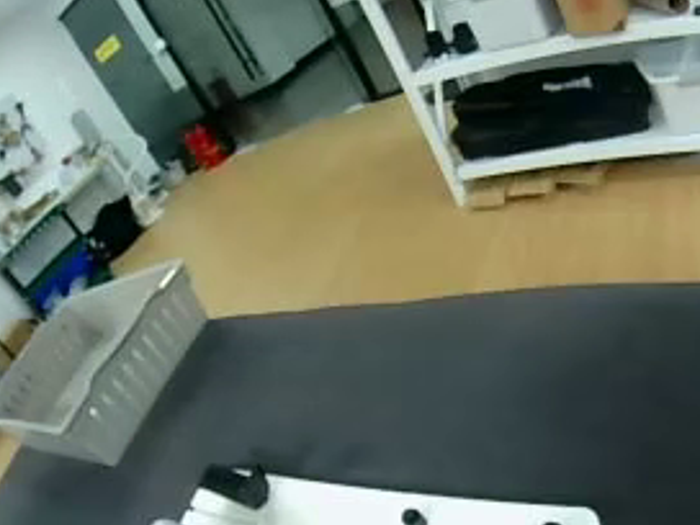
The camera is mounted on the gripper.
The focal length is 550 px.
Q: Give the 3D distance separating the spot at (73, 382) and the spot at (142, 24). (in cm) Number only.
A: 448.8
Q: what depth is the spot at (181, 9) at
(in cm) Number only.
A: 413.9
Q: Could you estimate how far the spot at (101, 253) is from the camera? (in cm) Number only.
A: 387.2
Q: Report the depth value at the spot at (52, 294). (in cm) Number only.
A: 355.3
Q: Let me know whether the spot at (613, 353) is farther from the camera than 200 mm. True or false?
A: True
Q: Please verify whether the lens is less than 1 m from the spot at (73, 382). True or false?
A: True
